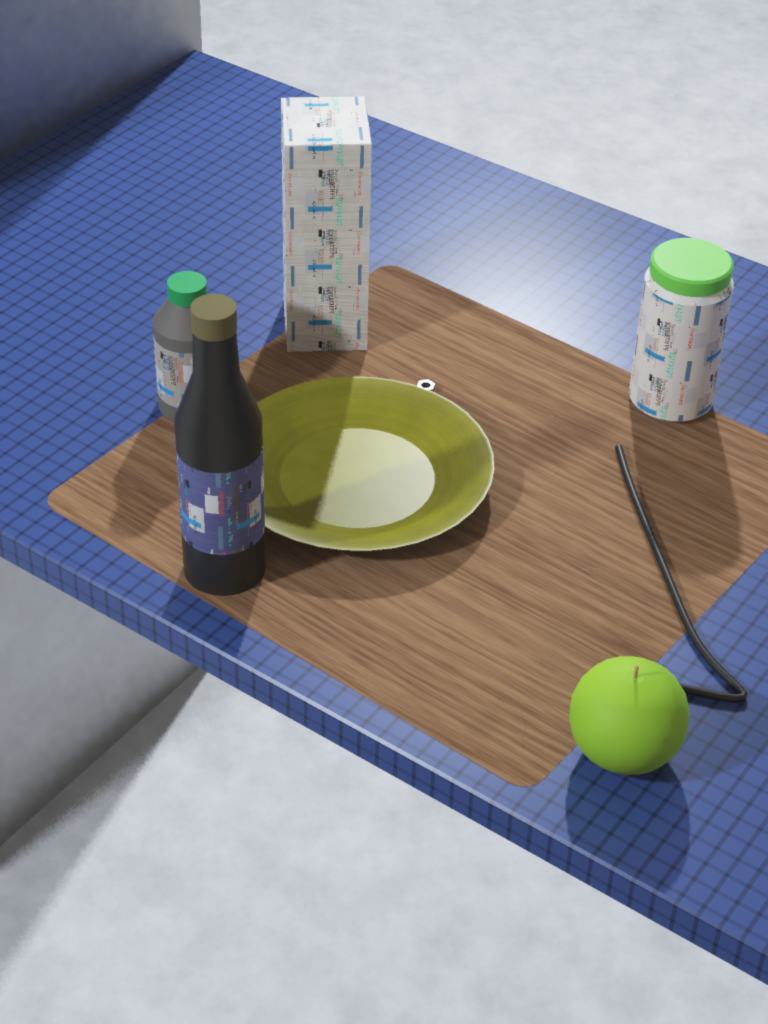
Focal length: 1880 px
Q: what depth is the jar located at column 681, row 329 at
Use feet.
A: roughly 4.8 feet
Q: Is the separation between the plate located at column 369, row 463 and the camera under 2 feet? (yes/no)
A: no
Q: What depth does the camera see the bottle located at column 220, row 459 at, in feet?
A: roughly 4.2 feet
Q: Measure the straight-line distance from the jar located at column 681, row 329 to the bottle located at column 220, row 459. Use feet.
A: roughly 1.3 feet
Q: Length of the straight line joining the plate located at column 369, row 463 and the box located at column 326, row 222, in feet?
A: roughly 0.6 feet
Q: Figure out whether pixel column 241, row 290 or pixel column 308, row 527 is nearer the camera.
A: pixel column 308, row 527
